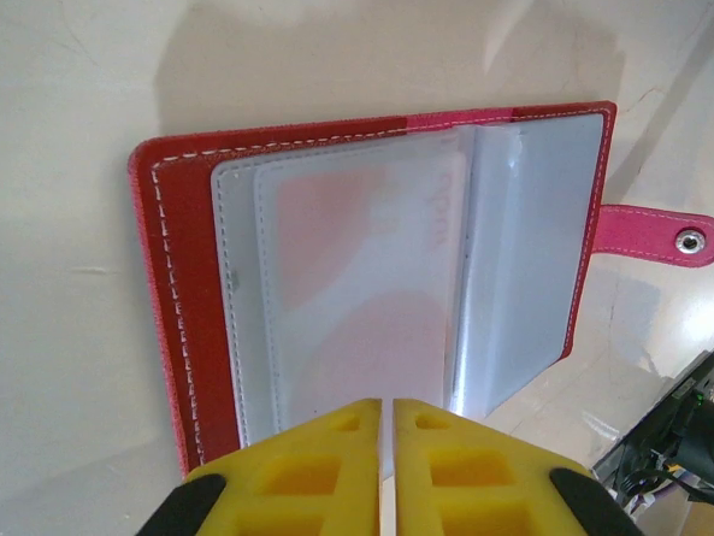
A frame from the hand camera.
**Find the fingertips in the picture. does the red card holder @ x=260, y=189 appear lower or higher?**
higher

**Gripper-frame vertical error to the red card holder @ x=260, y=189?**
up 1.8 in

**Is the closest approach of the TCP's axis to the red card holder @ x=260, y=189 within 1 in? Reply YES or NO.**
NO

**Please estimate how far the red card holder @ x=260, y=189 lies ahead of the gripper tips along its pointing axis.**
about 0.4 in

